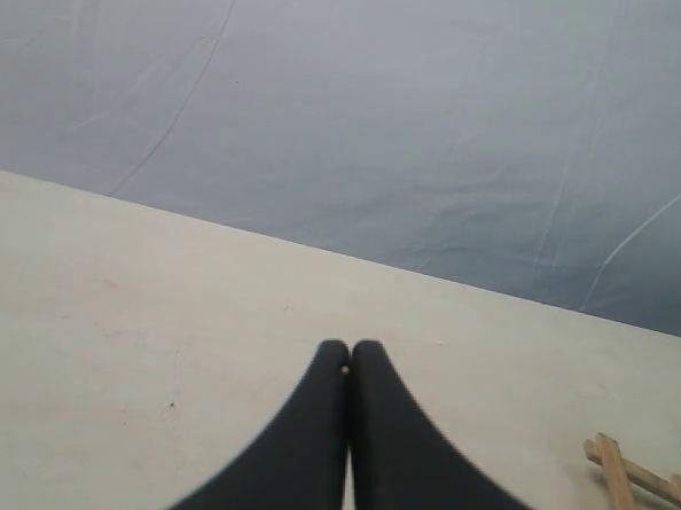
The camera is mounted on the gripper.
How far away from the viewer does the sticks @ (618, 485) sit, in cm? ~47.4 cm
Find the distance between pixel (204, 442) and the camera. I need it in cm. ~38.9 cm
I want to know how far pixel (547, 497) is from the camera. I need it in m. ~0.463 m
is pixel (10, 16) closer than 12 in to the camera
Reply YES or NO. NO
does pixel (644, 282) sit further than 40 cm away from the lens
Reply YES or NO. YES
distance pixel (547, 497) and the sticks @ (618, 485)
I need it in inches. ~2.5 in
